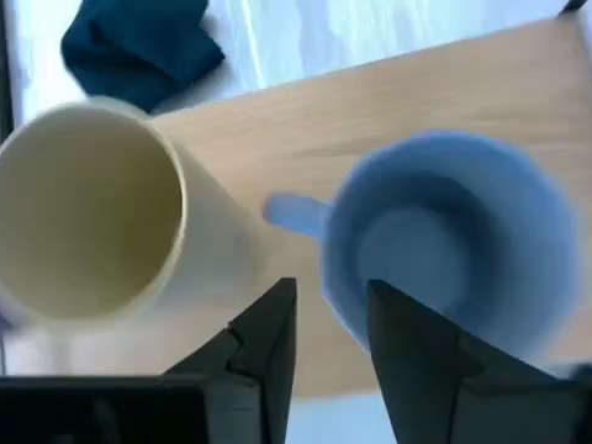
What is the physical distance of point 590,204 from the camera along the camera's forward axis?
23.0 cm

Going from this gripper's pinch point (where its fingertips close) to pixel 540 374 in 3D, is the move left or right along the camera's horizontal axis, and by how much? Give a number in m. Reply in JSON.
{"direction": "right", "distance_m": 0.026}

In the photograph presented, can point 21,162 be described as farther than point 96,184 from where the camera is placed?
No

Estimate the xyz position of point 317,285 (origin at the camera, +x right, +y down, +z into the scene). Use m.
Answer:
(0.013, 0.039, 0.247)

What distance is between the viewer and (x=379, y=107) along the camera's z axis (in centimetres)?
25.7

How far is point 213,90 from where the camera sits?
0.445m

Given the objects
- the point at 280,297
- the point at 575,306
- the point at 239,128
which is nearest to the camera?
the point at 280,297

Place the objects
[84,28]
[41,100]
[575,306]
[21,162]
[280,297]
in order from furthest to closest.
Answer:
[41,100] → [84,28] → [575,306] → [21,162] → [280,297]

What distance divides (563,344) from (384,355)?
19.0 cm

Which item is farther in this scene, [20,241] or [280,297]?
[20,241]

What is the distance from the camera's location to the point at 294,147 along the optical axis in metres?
0.263

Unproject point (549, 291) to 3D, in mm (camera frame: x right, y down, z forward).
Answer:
(100, 28, 157)

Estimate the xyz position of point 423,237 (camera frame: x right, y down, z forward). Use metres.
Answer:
(0.070, 0.008, 0.218)

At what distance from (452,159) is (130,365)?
22.8 centimetres

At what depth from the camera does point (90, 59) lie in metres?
0.397

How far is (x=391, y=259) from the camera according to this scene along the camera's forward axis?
22.2cm

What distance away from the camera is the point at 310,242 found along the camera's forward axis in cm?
25.2

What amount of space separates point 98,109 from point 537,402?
13.5 centimetres

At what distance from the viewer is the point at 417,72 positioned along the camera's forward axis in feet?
0.842

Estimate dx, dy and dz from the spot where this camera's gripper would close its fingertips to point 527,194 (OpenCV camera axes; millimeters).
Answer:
(83, -31, 51)

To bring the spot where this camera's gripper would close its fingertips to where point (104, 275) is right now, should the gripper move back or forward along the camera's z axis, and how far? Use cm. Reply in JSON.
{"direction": "forward", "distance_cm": 5.0}

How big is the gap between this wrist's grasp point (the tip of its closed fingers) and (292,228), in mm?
147

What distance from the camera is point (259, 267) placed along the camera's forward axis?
25.4 cm

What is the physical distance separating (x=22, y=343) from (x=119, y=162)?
0.630 ft

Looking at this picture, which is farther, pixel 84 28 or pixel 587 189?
pixel 84 28

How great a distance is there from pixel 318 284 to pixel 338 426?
166mm

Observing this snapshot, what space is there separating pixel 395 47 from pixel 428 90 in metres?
0.192
